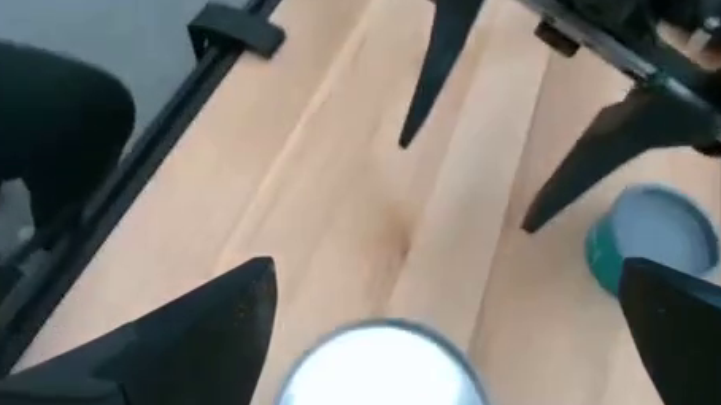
[request] Relative to my gripper, is the white-topped can at pixel (380, 394) on the left or the right?
[reply] Left
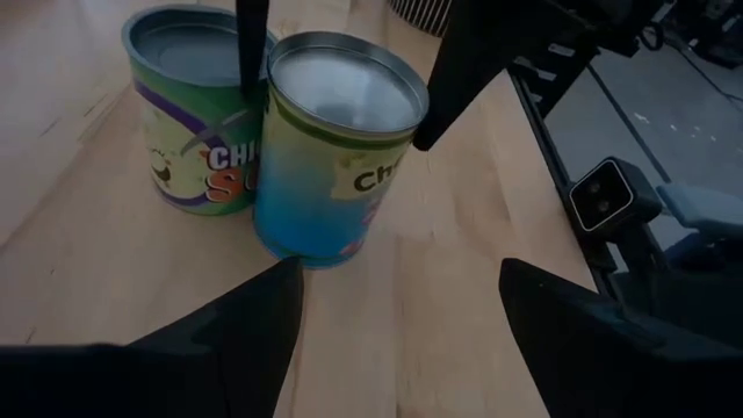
[request] Relative to my gripper, is the green can at pixel (192, 128) on the left or the right?
[reply] Left
